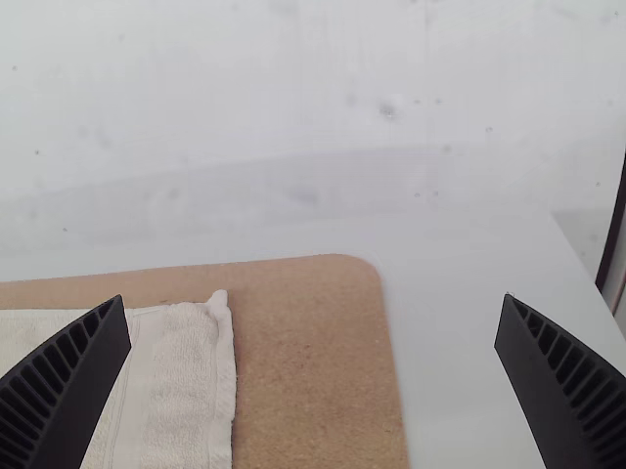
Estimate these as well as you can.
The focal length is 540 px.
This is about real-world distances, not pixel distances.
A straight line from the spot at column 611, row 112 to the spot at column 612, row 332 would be 51.9 centimeters long.
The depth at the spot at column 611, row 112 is 71.5 centimeters.
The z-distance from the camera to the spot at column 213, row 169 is 77.9 centimeters.
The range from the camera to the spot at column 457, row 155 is 76.6 centimeters.
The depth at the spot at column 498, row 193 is 80.3 centimeters.
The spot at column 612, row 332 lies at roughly 35.2 centimeters from the camera.
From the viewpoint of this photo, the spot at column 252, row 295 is 42.7 centimeters away.
